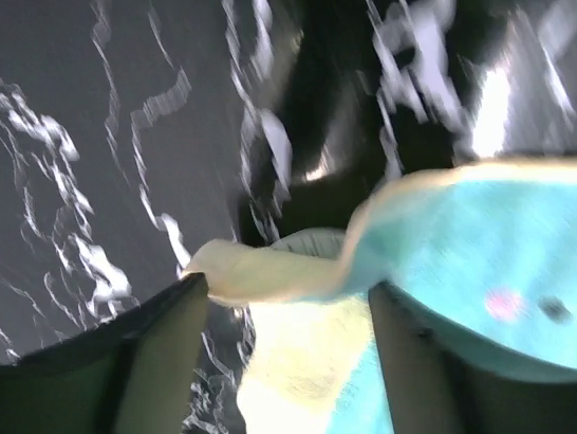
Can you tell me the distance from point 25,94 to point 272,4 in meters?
0.12

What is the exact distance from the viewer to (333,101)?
14.3 centimetres

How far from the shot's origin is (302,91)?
144mm

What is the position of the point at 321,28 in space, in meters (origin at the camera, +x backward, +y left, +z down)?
(-0.132, -0.011, -0.060)

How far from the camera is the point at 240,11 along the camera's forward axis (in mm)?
136

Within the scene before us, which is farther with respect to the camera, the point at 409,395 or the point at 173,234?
the point at 173,234

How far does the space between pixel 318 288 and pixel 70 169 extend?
130mm

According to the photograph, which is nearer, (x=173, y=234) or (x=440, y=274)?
(x=440, y=274)

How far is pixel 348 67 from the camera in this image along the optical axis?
0.447 ft

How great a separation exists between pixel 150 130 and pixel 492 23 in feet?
0.42

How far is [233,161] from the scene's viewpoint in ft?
0.55

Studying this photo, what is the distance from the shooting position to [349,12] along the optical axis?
128 mm

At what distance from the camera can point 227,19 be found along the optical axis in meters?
0.14

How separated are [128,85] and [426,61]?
0.359ft

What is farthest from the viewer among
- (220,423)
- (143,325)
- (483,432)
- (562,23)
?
(220,423)

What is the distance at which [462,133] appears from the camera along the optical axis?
138mm

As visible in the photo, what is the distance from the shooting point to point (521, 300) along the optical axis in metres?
0.15

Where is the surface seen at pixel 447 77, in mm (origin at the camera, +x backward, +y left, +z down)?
(-130, -50, -44)

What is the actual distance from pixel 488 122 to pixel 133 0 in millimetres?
126

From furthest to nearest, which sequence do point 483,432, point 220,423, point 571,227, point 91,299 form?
point 220,423 > point 91,299 > point 571,227 > point 483,432

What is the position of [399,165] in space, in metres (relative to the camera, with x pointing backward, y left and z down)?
(-0.149, -0.040, -0.018)

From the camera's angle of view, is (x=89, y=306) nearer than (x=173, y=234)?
No
